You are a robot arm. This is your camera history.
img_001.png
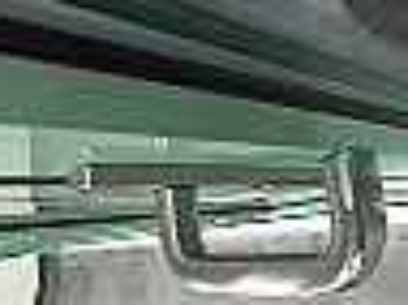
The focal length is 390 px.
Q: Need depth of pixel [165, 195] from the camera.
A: About 233 millimetres
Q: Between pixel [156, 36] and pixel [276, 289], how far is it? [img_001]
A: About 127 millimetres
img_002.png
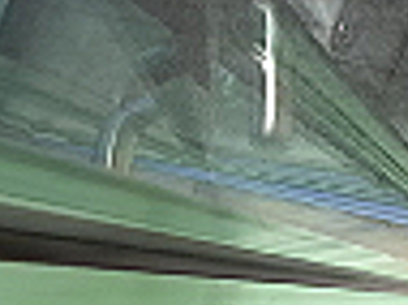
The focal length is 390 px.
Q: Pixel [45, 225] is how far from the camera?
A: About 167 millimetres
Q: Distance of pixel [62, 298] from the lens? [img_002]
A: About 165 millimetres
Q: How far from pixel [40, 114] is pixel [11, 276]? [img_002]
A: About 122 millimetres
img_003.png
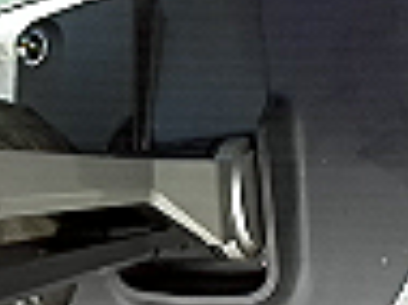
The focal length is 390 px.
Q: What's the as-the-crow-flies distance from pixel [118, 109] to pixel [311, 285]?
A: About 348 millimetres
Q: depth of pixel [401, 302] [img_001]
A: About 1141 millimetres
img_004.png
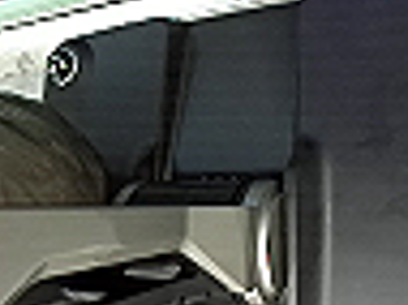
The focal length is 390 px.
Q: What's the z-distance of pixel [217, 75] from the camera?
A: About 531 millimetres
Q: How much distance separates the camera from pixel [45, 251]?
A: About 200 millimetres
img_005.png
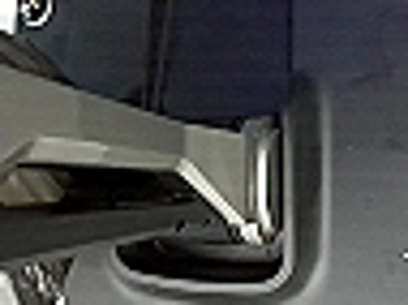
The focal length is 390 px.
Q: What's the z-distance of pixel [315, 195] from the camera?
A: About 391 millimetres
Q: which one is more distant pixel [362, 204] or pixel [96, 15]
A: Pixel [96, 15]
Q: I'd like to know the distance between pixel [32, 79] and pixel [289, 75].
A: About 310 millimetres
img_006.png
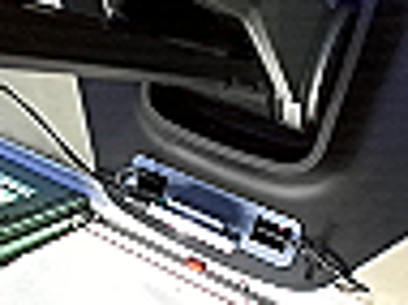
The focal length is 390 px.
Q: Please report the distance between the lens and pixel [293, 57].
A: About 276 millimetres
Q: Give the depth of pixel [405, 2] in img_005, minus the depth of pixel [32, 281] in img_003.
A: 171 millimetres
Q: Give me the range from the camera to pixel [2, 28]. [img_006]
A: About 160 millimetres
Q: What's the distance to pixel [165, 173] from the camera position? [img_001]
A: About 211 millimetres
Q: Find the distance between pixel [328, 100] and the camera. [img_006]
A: About 322 millimetres
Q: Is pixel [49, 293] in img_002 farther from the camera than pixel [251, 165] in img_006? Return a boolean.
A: False
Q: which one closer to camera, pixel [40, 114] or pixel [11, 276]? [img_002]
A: Pixel [11, 276]
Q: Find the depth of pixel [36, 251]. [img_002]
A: About 161 millimetres
